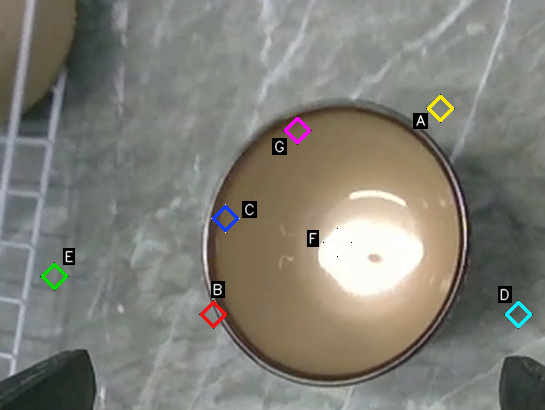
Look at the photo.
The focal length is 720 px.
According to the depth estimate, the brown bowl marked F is 0.339 meters from the camera.
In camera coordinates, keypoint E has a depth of 0.420 meters.
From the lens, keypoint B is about 0.368 meters away.
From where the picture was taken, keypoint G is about 0.301 meters away.
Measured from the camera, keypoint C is 0.308 meters away.
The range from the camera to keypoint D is 0.299 meters.
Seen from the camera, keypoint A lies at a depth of 0.331 meters.
